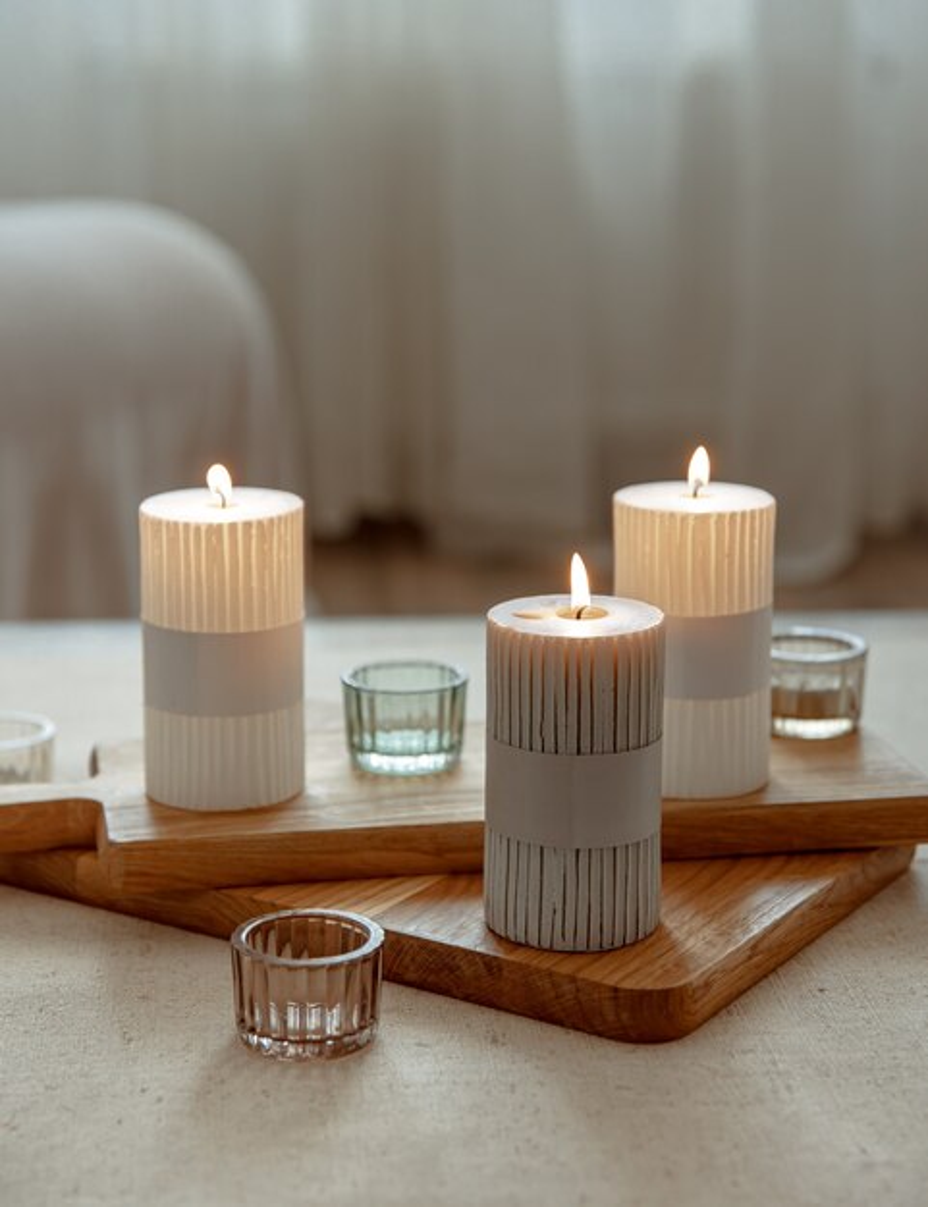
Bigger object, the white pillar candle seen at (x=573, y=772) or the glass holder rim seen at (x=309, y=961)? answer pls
the white pillar candle

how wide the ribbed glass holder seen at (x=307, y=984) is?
~2.3 inches

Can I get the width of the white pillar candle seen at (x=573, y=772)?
~2.4 inches

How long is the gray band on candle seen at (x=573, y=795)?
~2.4 inches

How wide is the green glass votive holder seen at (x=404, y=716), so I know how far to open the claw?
~1.9 inches

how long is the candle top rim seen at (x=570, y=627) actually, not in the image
~2.5 inches

